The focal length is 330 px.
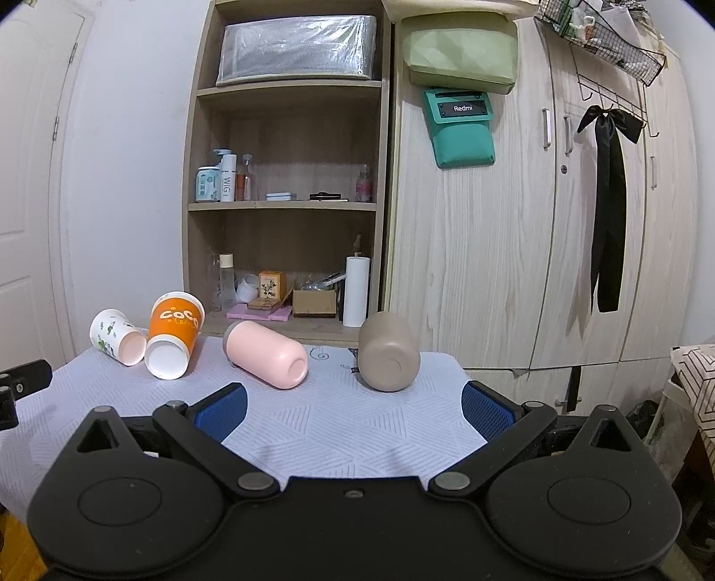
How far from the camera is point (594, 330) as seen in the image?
742 mm

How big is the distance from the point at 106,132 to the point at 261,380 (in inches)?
52.40

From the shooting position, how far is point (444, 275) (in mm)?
702

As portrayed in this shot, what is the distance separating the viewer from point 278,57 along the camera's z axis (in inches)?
23.64

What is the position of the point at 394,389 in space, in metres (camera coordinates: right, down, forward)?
(0.049, 0.096, 0.392)

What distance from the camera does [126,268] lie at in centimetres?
110.4

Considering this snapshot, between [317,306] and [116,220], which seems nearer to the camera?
[317,306]

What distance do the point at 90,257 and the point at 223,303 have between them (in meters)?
0.79

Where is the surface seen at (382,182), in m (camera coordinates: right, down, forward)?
(0.063, -0.286, 0.707)

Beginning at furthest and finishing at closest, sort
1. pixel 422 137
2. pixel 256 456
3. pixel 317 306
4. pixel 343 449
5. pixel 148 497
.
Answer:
pixel 317 306, pixel 422 137, pixel 343 449, pixel 256 456, pixel 148 497

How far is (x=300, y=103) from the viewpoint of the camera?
78.6cm

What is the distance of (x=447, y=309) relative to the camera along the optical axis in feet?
2.38

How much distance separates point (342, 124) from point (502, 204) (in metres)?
0.56

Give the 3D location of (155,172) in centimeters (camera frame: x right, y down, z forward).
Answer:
(-74.4, -51.5, 100.9)

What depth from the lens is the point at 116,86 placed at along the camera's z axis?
2.873 feet

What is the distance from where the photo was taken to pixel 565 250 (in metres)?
0.68

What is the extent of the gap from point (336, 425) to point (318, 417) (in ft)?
0.07

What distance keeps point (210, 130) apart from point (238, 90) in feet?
0.56

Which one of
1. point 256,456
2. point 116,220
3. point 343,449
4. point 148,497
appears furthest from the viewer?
point 116,220

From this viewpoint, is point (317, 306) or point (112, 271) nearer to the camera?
point (317, 306)

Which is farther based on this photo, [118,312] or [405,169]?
[405,169]

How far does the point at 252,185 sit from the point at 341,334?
0.55 metres

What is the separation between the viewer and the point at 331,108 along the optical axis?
0.82m
